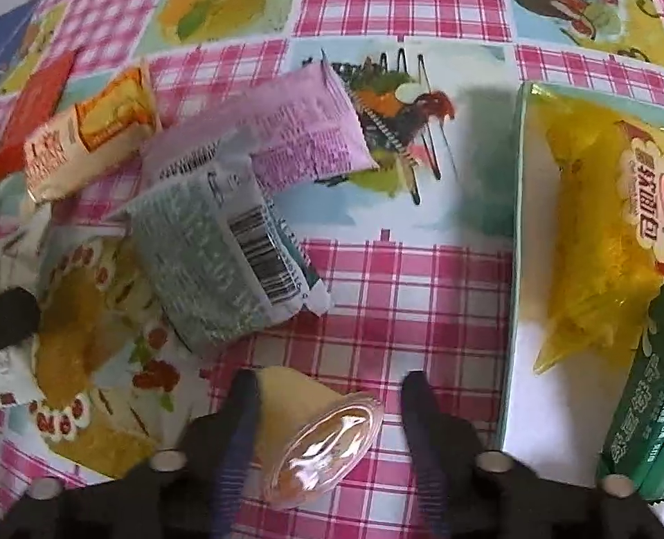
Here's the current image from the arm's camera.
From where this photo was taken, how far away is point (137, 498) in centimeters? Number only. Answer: 6.4
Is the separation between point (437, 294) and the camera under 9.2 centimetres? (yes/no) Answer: No.
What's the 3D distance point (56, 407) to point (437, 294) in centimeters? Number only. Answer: 18.0
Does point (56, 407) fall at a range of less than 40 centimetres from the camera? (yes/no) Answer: Yes.
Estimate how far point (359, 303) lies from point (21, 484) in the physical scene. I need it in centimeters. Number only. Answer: 19.3
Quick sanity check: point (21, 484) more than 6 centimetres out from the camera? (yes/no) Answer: Yes.
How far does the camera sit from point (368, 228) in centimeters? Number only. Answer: 16.9
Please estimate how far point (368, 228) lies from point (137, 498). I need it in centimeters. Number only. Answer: 13.0
